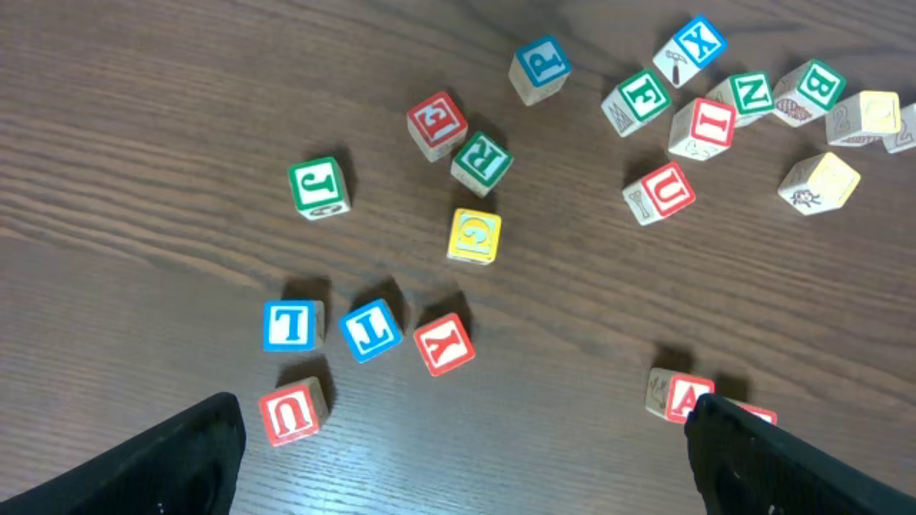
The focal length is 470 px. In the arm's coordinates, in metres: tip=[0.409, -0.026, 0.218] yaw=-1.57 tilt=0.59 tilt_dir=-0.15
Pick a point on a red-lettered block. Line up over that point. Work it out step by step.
Red-lettered block: at (444, 342)
Where the gripper would land: (427, 351)
Gap right in the image ≈ 0.010 m
Gap up in the image ≈ 0.006 m
Image right, in the arm's axes = (cos(yaw), sin(yaw)) = (cos(-1.57), sin(-1.57)) = (0.001, -1.000)
Image up, in the arm's axes = (-sin(yaw), cos(yaw)) = (1.000, 0.001)
Move = gap right · image right + gap up · image up = 0.010 · (0.001, -1.000) + 0.006 · (1.000, 0.001) = (0.006, -0.010) m
Goal = tip + move = (0.409, -0.026) + (0.006, -0.010) = (0.415, -0.036) m
Length of the move = √(0.006² + (-0.010)²) = 0.012 m
Lined up before moving (within 0.02 m)? 0.012 < 0.02, so yes
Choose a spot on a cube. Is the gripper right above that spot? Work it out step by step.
Cube: at (697, 43)
Where the gripper would land: (427, 351)
Gap right in the image ≈ 0.183 m
Gap up in the image ≈ 0.210 m
Image right, in the arm's axes = (cos(yaw), sin(yaw)) = (cos(-1.57), sin(-1.57)) = (0.001, -1.000)
Image up, in the arm's axes = (-sin(yaw), cos(yaw)) = (1.000, 0.001)
Move = gap right · image right + gap up · image up = 0.183 · (0.001, -1.000) + 0.210 · (1.000, 0.001) = (0.210, -0.183) m
Goal = tip + move = (0.409, -0.026) + (0.210, -0.183) = (0.619, -0.209) m
Length of the move = √(0.210² + (-0.183)²) = 0.279 m
Lined up (within 0.02 m)? 0.279 ≥ 0.02, so no
